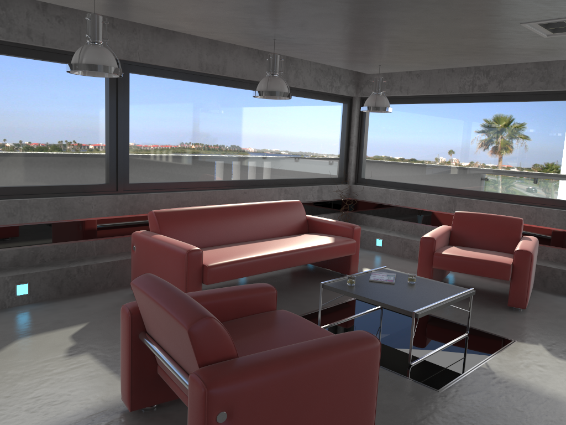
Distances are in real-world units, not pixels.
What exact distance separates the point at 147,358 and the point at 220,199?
382 cm

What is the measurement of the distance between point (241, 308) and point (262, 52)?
4.50m

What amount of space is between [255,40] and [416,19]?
5.63ft

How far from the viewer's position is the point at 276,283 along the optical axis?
227 inches

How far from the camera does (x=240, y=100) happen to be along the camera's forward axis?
6.77 meters

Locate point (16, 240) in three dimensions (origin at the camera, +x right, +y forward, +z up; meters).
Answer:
(-2.63, 4.85, -0.28)

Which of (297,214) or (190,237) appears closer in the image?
(190,237)

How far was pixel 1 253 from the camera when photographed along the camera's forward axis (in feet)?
15.6

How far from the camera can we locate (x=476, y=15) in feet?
11.8

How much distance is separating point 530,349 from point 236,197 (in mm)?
4012

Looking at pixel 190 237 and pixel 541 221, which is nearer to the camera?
pixel 190 237

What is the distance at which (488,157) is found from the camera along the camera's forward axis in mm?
6995

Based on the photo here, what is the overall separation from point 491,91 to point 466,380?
14.8ft

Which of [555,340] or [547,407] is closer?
[547,407]

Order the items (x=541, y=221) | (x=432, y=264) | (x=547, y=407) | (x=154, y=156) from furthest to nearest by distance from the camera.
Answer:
(x=541, y=221) → (x=154, y=156) → (x=432, y=264) → (x=547, y=407)

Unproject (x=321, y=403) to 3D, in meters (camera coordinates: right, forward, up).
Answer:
(0.19, 2.37, -0.92)

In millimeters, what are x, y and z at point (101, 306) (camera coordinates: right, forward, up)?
(-1742, 4717, -907)

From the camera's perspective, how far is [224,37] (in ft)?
15.9

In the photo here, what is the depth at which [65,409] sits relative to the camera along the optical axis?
9.69 feet

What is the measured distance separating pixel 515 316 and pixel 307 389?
140 inches

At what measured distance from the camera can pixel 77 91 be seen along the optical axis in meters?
5.21

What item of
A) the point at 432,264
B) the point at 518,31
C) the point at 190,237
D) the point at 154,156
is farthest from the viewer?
the point at 154,156

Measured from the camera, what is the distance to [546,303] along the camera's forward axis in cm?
552
